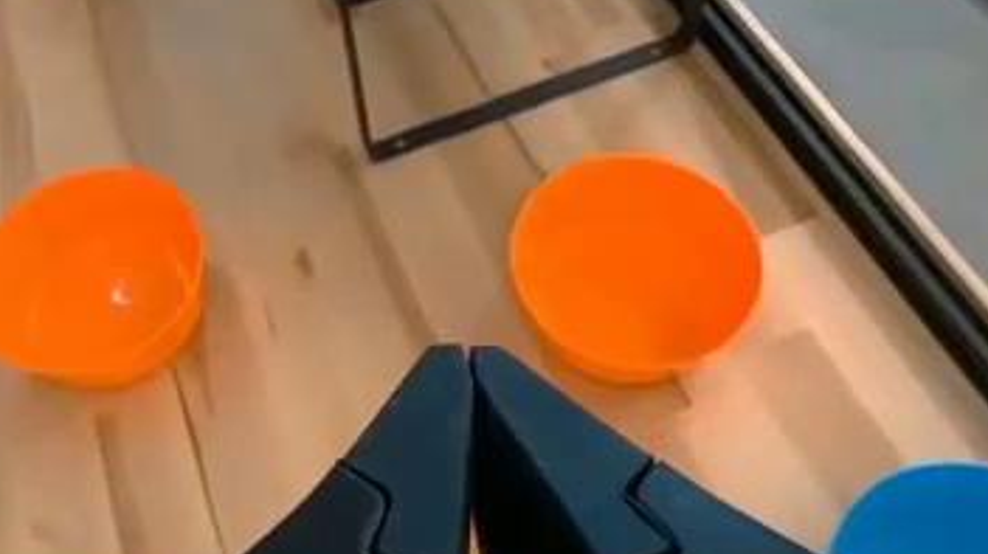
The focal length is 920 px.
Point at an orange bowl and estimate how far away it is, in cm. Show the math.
Location: (637, 268)
Opposite edges: (532, 320), (735, 205)
Size in pixels = √((735 − 532)² + (320 − 205)²) = 233 px
Physical size ≈ 11.5 cm
Distance from the camera = focal length × physical size ÷ size in pixels = 920 × 11.5 ÷ 233 = 45.4 cm
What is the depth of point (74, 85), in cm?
58.4
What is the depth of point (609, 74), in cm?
55.8
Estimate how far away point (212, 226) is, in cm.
51.9
